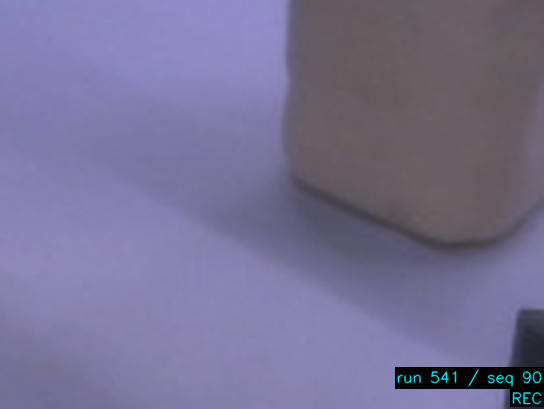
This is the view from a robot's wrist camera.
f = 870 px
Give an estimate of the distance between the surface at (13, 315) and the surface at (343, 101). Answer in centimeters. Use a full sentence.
In the real scene, the surface at (13, 315) and the surface at (343, 101) are separated by 12.0 centimetres, point to point.
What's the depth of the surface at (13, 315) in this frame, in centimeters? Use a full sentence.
Along the camera's viewing axis, the surface at (13, 315) is 25.3 centimetres out.
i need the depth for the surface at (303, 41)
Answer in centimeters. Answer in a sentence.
The camera's distance to the surface at (303, 41) comes out to 27.4 centimetres.
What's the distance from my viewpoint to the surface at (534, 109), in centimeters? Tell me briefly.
The surface at (534, 109) is at a depth of 25.4 centimetres.
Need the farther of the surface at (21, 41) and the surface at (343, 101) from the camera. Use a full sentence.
Depth comparison of the surface at (21, 41) and the surface at (343, 101): the farther is the surface at (21, 41).
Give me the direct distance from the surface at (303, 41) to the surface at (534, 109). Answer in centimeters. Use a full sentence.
In the real scene, the surface at (303, 41) and the surface at (534, 109) are separated by 7.0 centimetres, point to point.
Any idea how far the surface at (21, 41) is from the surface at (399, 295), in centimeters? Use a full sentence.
The straight-line distance between the surface at (21, 41) and the surface at (399, 295) is 22.9 centimetres.
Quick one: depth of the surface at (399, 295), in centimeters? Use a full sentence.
The distance from the camera to the surface at (399, 295) is 26.9 centimetres.
